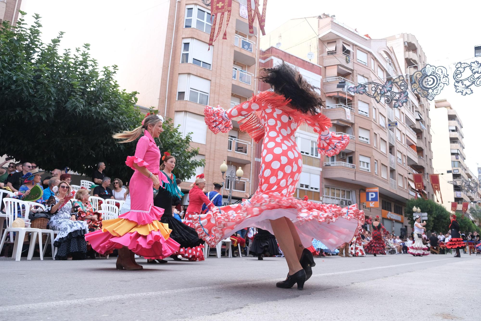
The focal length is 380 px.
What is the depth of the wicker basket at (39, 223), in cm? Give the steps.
Edges: (30, 223), (47, 223)
Actual size ≈ 32.1 cm
Apparent size = 47 - 30 = 17 px
Depth = focal length * actual size / apparent size = 380 * 32.1 / 17 = 717.5 cm
